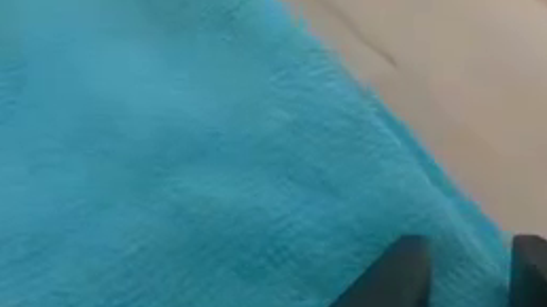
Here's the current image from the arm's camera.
Q1. The point at (34, 303) further away than the point at (437, 60)?
A1. no

Q2. Which one is closer to the lens, the point at (115, 9) or the point at (333, 208), in this image?
A2. point at (333, 208)

Q3. How far off is the point at (24, 248) from whoever took this picture in mm? Digits only.
A3. 127

Q4. From the camera's point of view, is the point at (384, 197) or the point at (495, 113) farther away?
A4. point at (495, 113)

Q5. dist the point at (24, 248) to the point at (495, 113) in mm? Digits only.
A5. 94

